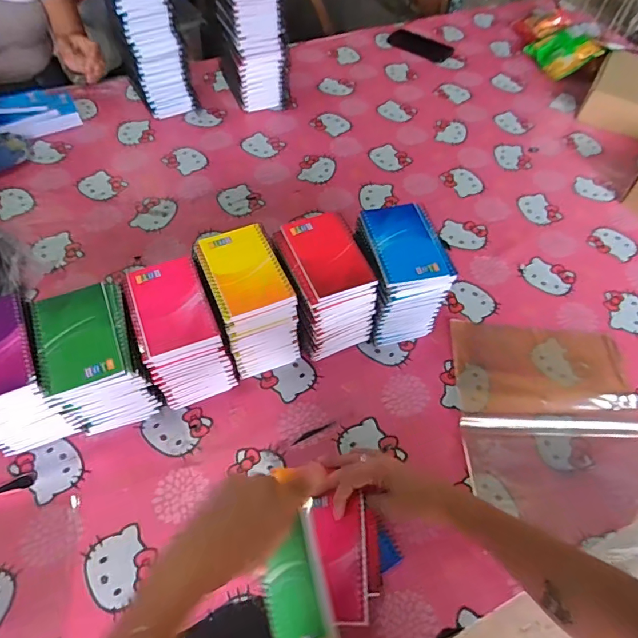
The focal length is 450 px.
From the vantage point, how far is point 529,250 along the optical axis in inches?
31.56

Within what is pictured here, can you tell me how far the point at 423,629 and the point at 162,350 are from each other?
1.379 feet

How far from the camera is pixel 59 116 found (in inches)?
37.40

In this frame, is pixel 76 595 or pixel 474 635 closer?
pixel 76 595

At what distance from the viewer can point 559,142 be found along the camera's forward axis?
100.2 cm

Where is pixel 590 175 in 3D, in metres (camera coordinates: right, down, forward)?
(0.570, -0.300, 0.952)

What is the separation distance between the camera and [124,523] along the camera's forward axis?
1.758 feet

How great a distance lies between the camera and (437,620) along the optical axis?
1.617ft

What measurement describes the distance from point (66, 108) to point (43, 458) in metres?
0.751

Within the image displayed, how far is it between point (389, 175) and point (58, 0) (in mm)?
927

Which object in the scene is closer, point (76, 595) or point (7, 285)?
point (76, 595)

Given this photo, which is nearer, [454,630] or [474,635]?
[454,630]

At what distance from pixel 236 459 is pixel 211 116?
2.503 feet

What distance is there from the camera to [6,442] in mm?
546

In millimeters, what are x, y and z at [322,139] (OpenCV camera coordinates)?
(8, -382, 972)

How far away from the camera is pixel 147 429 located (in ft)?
1.962

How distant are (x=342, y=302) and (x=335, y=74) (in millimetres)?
796

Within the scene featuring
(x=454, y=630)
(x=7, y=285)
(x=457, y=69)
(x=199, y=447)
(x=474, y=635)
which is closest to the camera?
(x=454, y=630)

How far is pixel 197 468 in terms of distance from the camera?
0.574 m

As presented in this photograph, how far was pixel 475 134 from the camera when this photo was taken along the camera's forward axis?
99.5 centimetres

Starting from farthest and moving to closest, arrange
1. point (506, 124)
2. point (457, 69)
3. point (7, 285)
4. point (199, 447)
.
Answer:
point (457, 69), point (506, 124), point (7, 285), point (199, 447)

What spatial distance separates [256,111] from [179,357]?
0.702 m

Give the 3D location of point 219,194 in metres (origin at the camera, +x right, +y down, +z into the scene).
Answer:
(-0.188, -0.235, 0.860)
